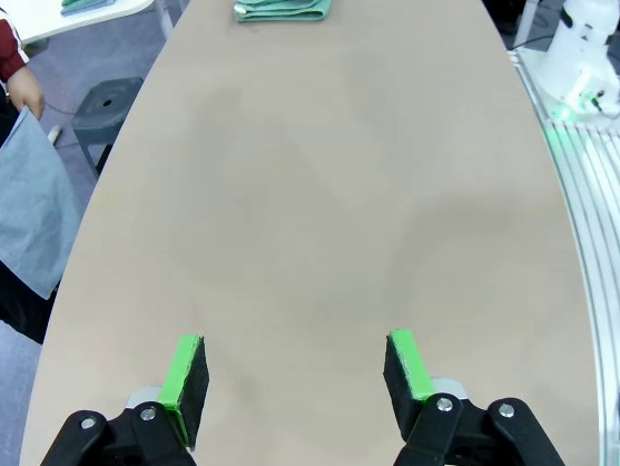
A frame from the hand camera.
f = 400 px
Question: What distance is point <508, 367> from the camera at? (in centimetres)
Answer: From where the picture was taken, point <508, 367> is about 34.0 centimetres away.

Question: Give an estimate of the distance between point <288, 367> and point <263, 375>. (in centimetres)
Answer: The Euclidean distance from point <288, 367> to point <263, 375> measures 2.5 centimetres.

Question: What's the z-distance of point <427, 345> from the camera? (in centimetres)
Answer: The depth of point <427, 345> is 35.9 centimetres.

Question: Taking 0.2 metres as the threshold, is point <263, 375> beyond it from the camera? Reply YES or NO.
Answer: YES

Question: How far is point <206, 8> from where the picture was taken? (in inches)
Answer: Seen from the camera, point <206, 8> lies at a depth of 27.7 inches.

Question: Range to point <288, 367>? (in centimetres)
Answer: The estimated depth of point <288, 367> from the camera is 35.7 centimetres.

